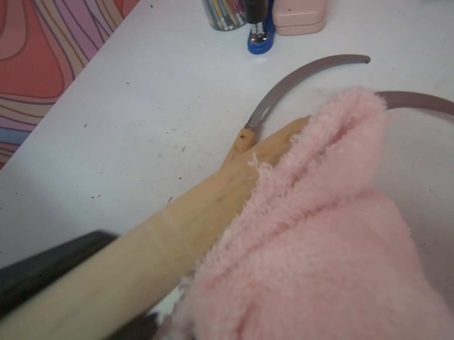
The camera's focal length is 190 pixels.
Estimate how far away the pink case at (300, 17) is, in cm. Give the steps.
Physical size ≈ 6.7 cm
Edge pixels: (272, 17), (325, 17)
Apparent size = 325 - 272 = 53 px
Distance = focal length × physical size / apparent size = 190 × 6.7 / 53 = 24.0 cm
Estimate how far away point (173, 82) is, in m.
0.29
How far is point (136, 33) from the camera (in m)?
0.36
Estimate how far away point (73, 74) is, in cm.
41.3
